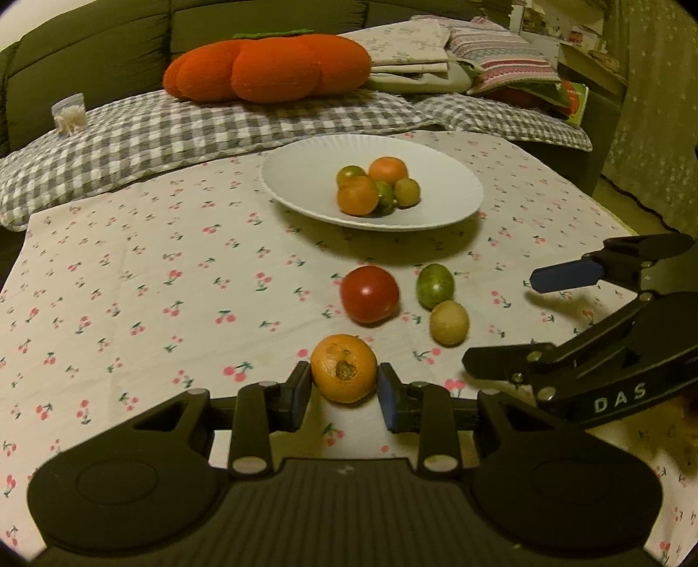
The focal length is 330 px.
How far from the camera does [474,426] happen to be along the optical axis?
90 mm

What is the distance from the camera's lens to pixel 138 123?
0.352 metres

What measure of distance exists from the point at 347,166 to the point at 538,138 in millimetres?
547

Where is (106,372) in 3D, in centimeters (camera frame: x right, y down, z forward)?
(-15.6, 5.2, 16.6)

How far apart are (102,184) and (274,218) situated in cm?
26.7

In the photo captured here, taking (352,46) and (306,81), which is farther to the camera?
(352,46)

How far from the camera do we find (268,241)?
0.865 feet

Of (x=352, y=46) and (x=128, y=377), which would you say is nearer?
(x=128, y=377)

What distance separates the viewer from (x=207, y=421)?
8.6 centimetres

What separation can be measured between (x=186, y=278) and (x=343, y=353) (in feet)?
0.510

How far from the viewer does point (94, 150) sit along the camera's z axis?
0.316 meters

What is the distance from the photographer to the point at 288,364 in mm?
185

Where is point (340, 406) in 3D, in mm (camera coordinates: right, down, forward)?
(-3, 61, 168)

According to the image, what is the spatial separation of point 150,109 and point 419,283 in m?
0.507

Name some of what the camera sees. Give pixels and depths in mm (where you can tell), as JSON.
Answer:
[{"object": "orange pumpkin-shaped pillow", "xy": [271, 66], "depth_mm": 353}, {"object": "green fruit", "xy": [434, 286], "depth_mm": 209}, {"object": "small clear container", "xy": [69, 112]}, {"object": "orange tangerine", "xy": [343, 367], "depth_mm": 145}, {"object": "grey checked cushion", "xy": [175, 131], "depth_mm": 357}, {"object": "red tomato", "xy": [370, 293], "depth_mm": 194}]

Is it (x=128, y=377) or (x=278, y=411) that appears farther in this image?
(x=128, y=377)

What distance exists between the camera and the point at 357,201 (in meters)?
0.258

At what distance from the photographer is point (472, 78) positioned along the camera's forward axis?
588 mm
